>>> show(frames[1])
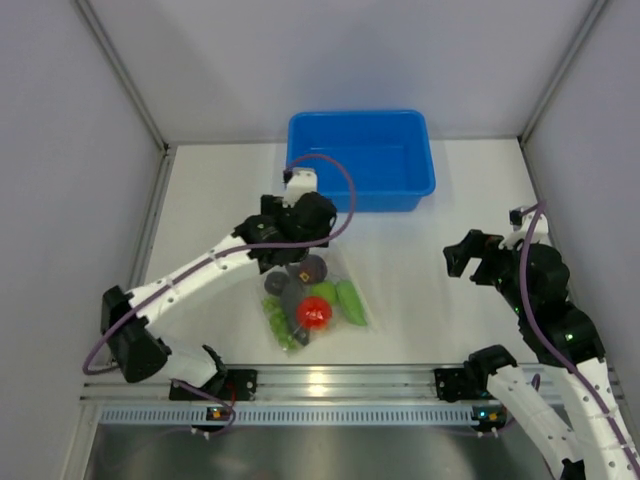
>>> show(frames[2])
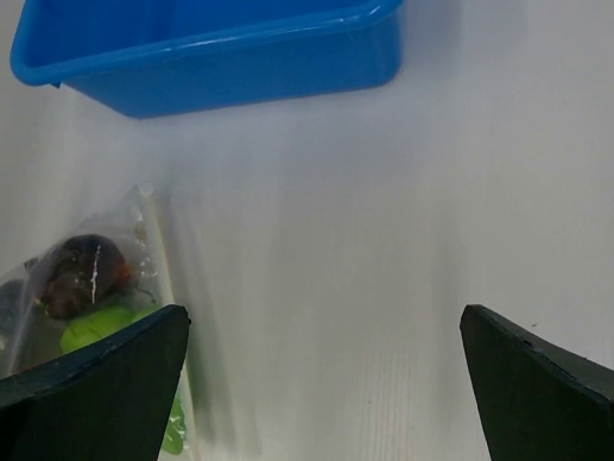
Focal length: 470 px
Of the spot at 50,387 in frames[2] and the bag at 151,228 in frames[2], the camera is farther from the bag at 151,228 in frames[2].
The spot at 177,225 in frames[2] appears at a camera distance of 49.3cm.
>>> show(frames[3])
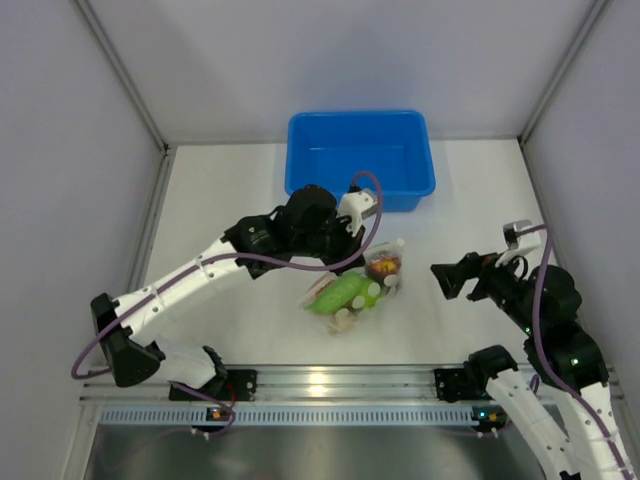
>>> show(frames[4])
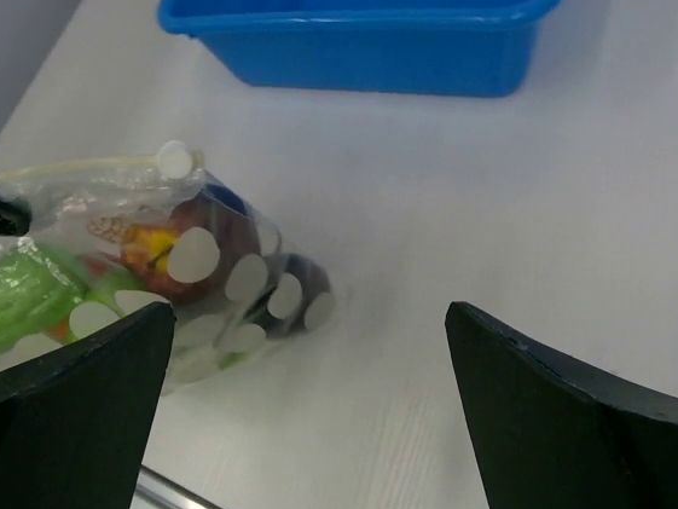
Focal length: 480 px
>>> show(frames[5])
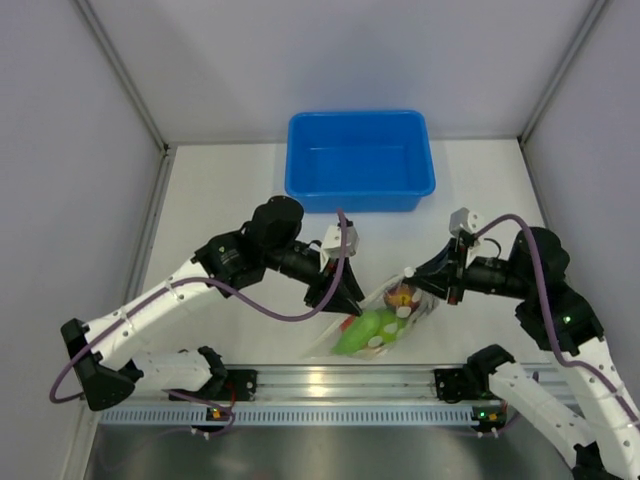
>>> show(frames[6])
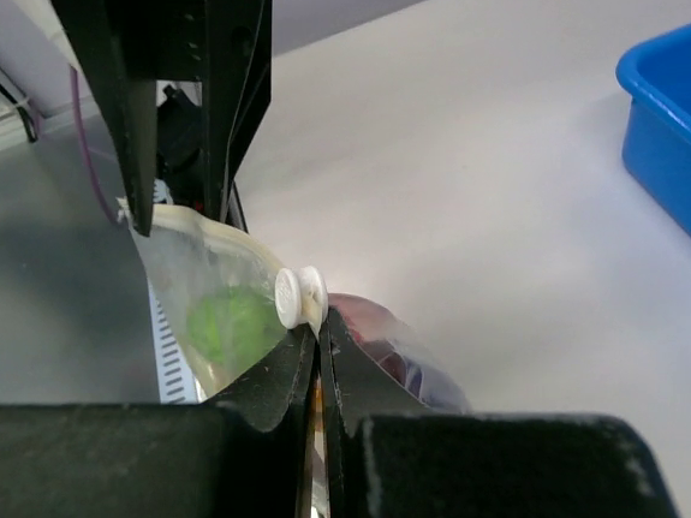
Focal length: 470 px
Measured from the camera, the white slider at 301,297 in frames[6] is 12.6cm away.
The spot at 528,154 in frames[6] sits 56.0cm from the camera.
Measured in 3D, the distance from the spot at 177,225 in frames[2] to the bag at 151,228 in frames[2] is 3.3cm.
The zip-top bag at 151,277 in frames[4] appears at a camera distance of 23.5cm.
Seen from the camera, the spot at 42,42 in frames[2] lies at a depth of 48.7cm.
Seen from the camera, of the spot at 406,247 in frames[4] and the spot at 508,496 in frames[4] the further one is the spot at 406,247 in frames[4].
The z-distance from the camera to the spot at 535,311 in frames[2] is 34.5cm.
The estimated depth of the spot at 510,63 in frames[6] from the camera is 64.5cm.
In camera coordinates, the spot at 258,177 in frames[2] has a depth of 47.6cm.
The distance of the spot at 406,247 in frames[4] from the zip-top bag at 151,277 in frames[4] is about 24.8cm.
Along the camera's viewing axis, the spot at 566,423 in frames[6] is 3.5cm out.
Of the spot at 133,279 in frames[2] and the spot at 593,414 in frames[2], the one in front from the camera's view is the spot at 593,414 in frames[2].
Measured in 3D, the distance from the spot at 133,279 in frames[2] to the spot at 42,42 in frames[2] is 25.7cm.
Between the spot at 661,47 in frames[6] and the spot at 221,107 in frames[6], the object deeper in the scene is the spot at 661,47 in frames[6].
